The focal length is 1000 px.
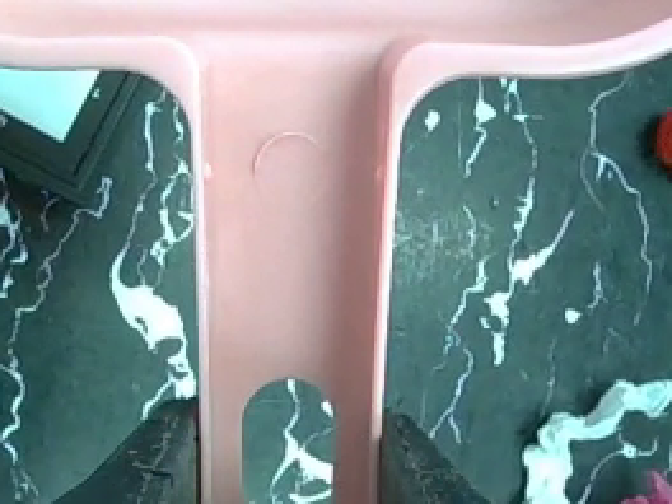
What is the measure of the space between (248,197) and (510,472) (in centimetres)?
26.6

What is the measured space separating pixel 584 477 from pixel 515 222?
100mm

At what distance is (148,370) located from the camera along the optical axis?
325mm

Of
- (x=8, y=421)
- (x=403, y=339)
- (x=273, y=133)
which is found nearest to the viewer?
(x=273, y=133)

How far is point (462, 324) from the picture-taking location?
0.36 metres

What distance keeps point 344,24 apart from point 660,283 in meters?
0.29

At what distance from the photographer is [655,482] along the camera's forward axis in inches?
14.37

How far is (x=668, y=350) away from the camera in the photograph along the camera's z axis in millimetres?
389

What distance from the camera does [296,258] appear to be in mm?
129

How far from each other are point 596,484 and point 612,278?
7.8 cm

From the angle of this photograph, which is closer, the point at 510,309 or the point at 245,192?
the point at 245,192

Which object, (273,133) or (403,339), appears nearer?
(273,133)

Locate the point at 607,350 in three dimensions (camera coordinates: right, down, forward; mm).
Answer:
(103, 38, 381)

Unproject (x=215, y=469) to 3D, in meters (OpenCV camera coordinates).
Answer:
(-0.016, 0.030, 0.134)

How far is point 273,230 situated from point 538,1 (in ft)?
0.17

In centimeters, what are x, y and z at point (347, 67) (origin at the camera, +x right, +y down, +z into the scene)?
(0.1, -2.2, 12.4)

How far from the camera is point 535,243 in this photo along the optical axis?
14.68 inches

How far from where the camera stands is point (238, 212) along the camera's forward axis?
126 mm

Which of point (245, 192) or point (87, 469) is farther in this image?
point (87, 469)

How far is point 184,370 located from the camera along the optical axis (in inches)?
12.95

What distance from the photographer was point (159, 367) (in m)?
0.33

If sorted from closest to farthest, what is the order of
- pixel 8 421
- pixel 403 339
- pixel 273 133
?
pixel 273 133 < pixel 8 421 < pixel 403 339

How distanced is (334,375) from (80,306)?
203mm
